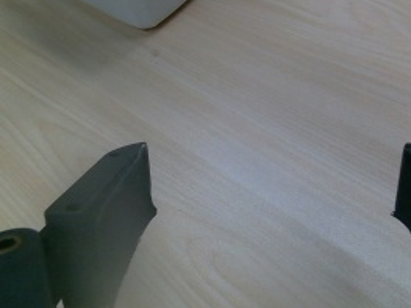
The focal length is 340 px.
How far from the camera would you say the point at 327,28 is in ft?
0.678

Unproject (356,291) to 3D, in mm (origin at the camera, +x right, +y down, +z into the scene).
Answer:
(64, 58, 139)

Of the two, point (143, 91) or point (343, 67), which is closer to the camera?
point (343, 67)

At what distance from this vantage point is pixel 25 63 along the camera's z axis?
245 mm

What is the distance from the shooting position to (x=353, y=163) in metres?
0.164

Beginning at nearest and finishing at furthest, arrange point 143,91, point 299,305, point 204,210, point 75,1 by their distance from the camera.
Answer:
point 299,305 → point 204,210 → point 143,91 → point 75,1

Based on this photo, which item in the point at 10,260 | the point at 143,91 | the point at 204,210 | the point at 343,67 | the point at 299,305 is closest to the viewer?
the point at 10,260

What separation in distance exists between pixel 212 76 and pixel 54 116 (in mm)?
100

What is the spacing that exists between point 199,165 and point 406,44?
0.470ft

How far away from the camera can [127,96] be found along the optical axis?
0.699ft

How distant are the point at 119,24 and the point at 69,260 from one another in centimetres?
21.1

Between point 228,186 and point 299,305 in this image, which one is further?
point 228,186

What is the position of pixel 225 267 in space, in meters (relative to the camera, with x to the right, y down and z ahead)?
(0.010, 0.051, 0.155)

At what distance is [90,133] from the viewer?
0.205m

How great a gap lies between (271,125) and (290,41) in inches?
2.50

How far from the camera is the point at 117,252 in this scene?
0.080 m

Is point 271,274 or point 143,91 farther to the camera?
point 143,91

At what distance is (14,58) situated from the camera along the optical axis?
249mm

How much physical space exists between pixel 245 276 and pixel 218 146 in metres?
0.068

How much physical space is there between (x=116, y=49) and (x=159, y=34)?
31mm

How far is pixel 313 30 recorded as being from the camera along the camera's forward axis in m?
0.208

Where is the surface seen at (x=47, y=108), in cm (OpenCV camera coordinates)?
(-9.7, -2.8, 22.1)

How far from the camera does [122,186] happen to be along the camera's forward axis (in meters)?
0.081
